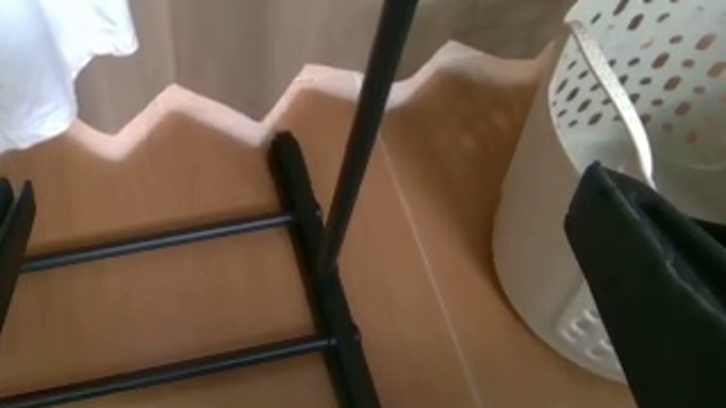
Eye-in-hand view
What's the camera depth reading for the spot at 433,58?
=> Close to 107.2 cm.
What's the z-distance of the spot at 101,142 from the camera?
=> Close to 95.1 cm.
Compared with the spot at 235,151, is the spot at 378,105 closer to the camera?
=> Yes
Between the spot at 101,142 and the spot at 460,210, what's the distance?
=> Looks like 47.5 cm.
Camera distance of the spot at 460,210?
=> Maybe 98.7 cm.
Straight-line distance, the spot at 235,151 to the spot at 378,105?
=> Somewhere around 41.3 cm.
